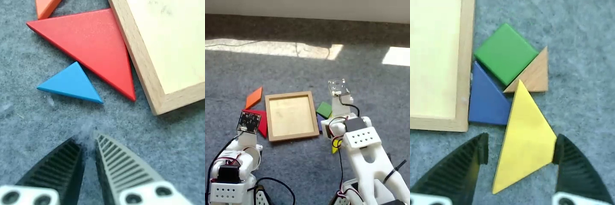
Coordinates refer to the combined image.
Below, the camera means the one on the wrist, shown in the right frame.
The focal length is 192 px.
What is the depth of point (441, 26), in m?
0.16
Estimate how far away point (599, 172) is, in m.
0.16
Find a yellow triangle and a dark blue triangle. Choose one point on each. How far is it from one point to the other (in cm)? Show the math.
Yellow triangle: pixel (526, 136), depth ≈ 15.0 cm
Dark blue triangle: pixel (485, 103), depth ≈ 15.4 cm
Gap across the image ≈ 4.2 cm
Depth gap = 15.4 - 15.0 = 0.4 cm
Total distance = sqrt(gap across the image^2 + depth gap^2) = sqrt(4.2^2 + 0.4^2) = 4.2 cm
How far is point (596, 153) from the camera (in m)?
0.16
